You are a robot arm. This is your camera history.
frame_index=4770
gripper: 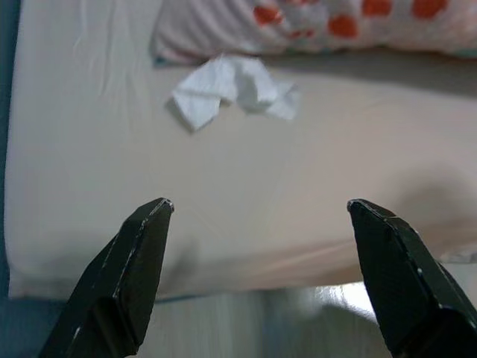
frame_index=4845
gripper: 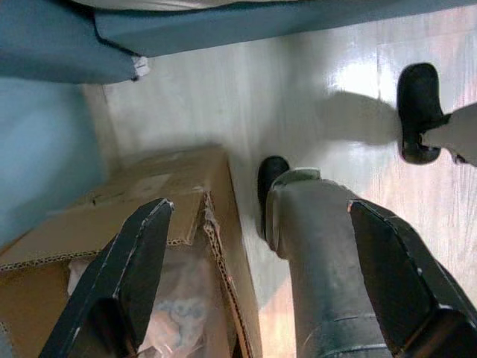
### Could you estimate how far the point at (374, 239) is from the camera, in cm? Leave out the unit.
9.2

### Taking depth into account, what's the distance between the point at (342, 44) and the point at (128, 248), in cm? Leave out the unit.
62.2

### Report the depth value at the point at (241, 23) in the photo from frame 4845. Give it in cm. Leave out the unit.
46.4

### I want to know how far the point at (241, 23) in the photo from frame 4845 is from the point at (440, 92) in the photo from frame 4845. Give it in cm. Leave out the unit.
42.2

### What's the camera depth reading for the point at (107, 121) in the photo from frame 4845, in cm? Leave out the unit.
63.6

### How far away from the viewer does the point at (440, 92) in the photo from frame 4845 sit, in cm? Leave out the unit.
59.8

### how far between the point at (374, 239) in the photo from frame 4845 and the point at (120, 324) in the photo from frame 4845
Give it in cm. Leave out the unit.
7.4

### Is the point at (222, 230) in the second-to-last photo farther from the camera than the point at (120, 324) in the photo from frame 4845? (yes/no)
yes

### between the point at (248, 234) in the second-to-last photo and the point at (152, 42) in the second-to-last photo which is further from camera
point at (152, 42) in the second-to-last photo

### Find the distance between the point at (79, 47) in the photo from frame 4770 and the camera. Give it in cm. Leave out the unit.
41.5

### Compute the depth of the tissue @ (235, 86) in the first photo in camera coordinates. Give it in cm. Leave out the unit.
33.7

